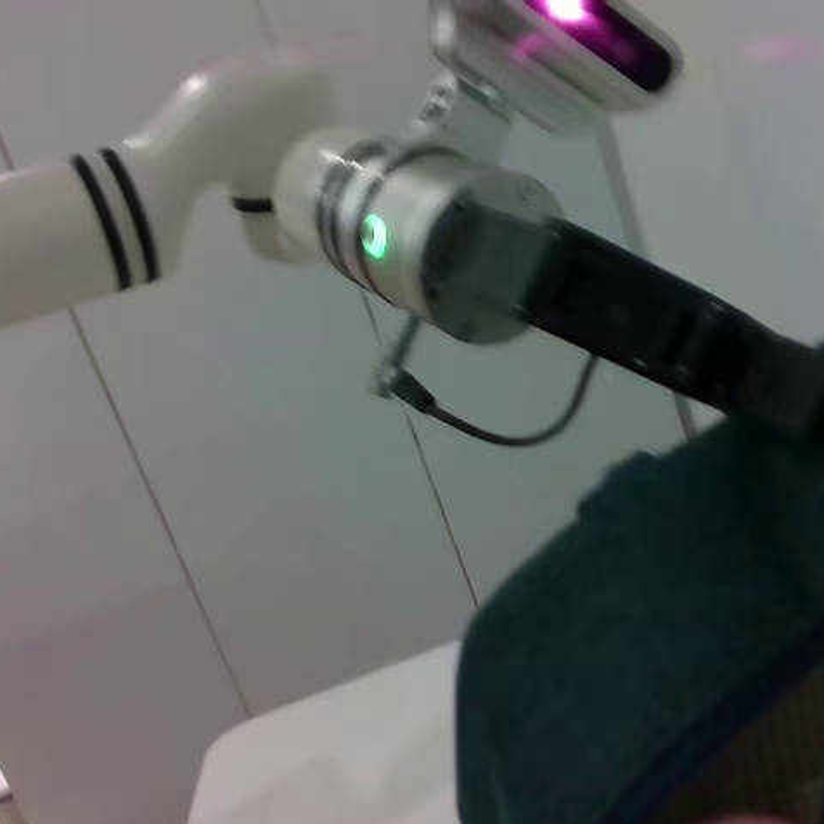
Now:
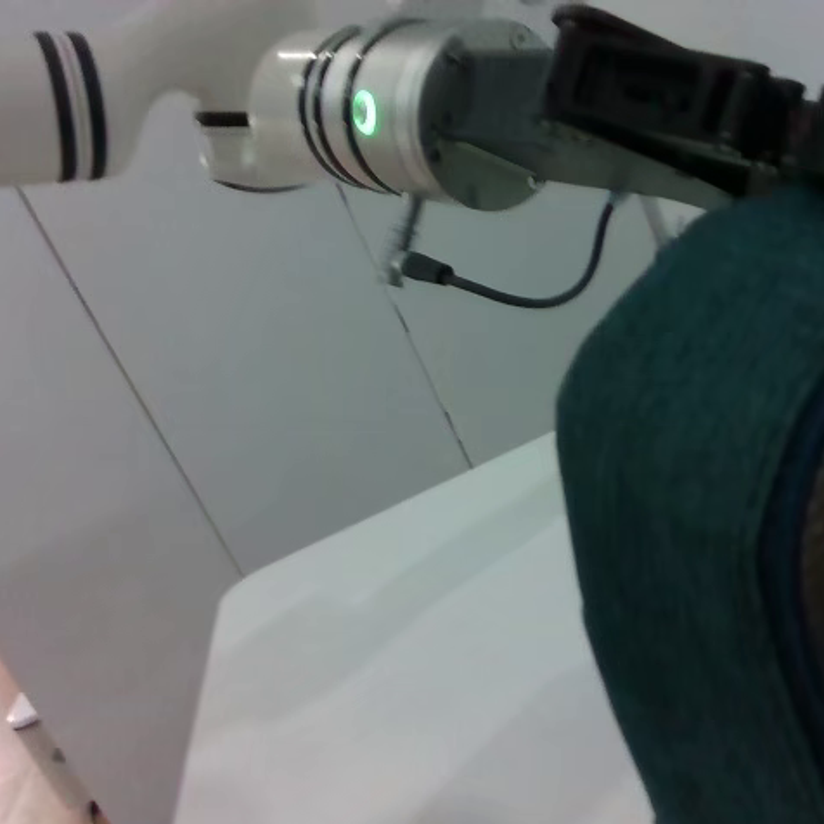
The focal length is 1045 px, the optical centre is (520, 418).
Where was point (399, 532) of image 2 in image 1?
[389, 702]
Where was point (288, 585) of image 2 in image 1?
[275, 748]
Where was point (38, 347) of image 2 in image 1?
[60, 433]
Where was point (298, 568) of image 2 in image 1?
[287, 728]
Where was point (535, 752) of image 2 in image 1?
out of view
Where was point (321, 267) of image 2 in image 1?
[343, 379]
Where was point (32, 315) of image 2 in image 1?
[58, 403]
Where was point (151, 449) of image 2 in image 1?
[157, 541]
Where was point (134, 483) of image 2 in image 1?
[136, 573]
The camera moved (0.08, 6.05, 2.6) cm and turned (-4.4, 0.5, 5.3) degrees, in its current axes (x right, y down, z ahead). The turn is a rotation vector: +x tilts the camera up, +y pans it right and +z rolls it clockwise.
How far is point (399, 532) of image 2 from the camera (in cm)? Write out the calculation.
Match in image 1: (389, 702)
Lens distortion: small
Without the rotation = (389, 702) rotated by (4.4, -0.5, -5.3) degrees = (405, 629)
Disparity in y = 629 − 532 = 97 px
Pixels from centre = 629 − 418 = 211 px
Depth = (focal length × move down − pixels from centre × move ahead) ÷ disparity = (1045 × 6.05 − 211 × 2.6) ÷ 97 = (6322.25 − 548.6) ÷ 97 = 5773.65 ÷ 97 = 59.5 cm
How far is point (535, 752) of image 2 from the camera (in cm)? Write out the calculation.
Match in image 1: out of view, so can't triangulate
Depth ≈ 36.3 cm
